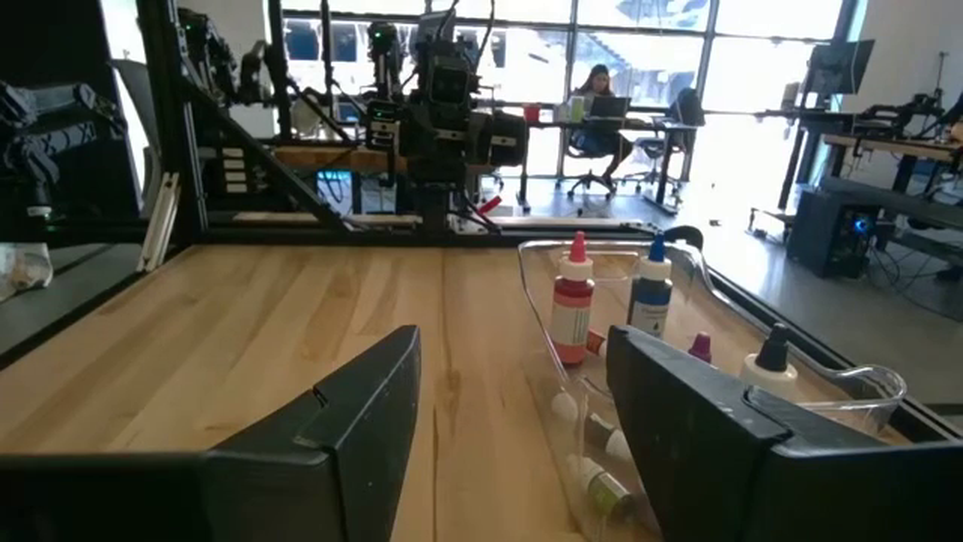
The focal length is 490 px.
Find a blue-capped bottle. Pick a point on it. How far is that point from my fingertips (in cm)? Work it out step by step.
Where the fingertips would meet: at (527, 355), depth ≈ 10.9 cm
Blue-capped bottle: at (650, 300), depth ≈ 43.2 cm
Ahead = object depth − fingertip depth = 43.2 − 10.9 = 32.3 cm
Right of the fingertips ≈ 14.0 cm
Down from the fingertips ≈ 0.7 cm
Straight-line distance = √(ahead² + right² + down²) = √(32.3² + 14.0² + 0.7²) = 35.2 cm
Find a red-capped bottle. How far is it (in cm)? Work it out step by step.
Pixel: (574, 283)
Edges: (565, 365), (579, 231)
Apparent size = √((579 − 565)² + (365 − 231)²) = 135 px
Real size ≈ 12.1 cm
Depth = focal length × real size ÷ apparent size = 490 × 12.1 ÷ 135 = 43.9 cm
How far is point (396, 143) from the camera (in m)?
0.567
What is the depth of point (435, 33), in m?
0.636
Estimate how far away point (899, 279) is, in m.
3.159
